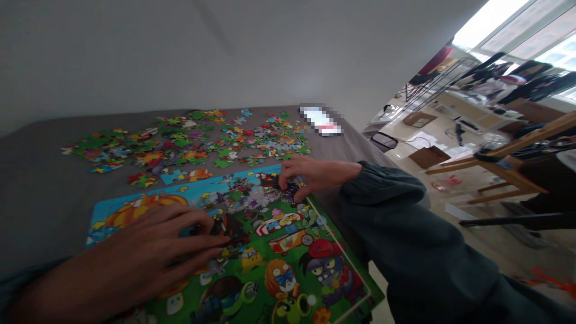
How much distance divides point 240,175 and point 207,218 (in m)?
0.116

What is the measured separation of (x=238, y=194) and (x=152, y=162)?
0.166 m

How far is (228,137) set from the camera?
328mm

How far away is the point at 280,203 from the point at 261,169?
0.318 ft

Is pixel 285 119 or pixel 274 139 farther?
pixel 285 119

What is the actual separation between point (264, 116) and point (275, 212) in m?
0.333

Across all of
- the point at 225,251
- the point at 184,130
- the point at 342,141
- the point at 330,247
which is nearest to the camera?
the point at 225,251

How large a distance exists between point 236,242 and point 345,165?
20.8 centimetres

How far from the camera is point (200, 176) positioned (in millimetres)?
258

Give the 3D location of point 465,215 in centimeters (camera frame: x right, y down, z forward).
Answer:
(146.8, 59.7, 122.4)

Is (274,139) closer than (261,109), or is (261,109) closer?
(274,139)

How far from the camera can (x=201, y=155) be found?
0.927 feet

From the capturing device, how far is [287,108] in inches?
18.14

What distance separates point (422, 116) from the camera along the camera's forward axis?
2.134 meters

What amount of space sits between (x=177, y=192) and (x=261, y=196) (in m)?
0.132

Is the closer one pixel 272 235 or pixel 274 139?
pixel 272 235

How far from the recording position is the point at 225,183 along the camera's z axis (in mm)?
256

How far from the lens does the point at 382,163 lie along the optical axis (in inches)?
14.99

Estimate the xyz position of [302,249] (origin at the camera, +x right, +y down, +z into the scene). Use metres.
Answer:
(0.015, 0.168, 0.210)

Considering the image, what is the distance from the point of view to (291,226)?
230mm

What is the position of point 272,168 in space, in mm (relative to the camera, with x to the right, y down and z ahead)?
(-42, 15, 303)

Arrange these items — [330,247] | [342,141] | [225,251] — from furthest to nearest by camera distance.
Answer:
[342,141] > [330,247] > [225,251]

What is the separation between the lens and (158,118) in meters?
0.317
